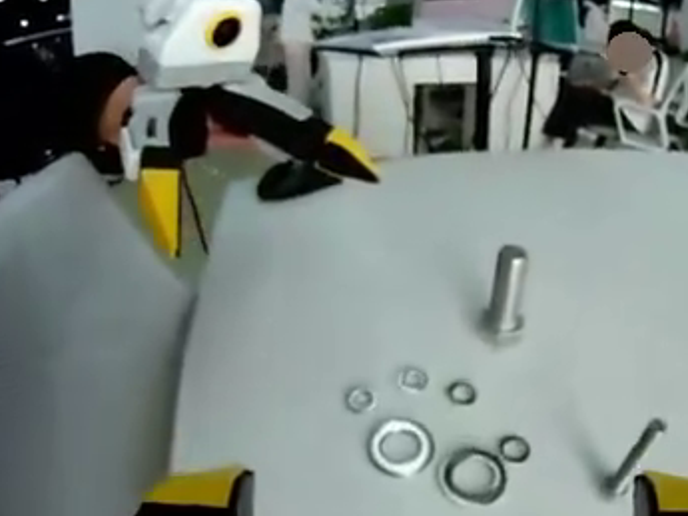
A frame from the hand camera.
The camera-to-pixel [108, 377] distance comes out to 9.6 inches.
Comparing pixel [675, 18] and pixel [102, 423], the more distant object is pixel [675, 18].
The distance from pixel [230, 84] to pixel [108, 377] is 8.4 inches.
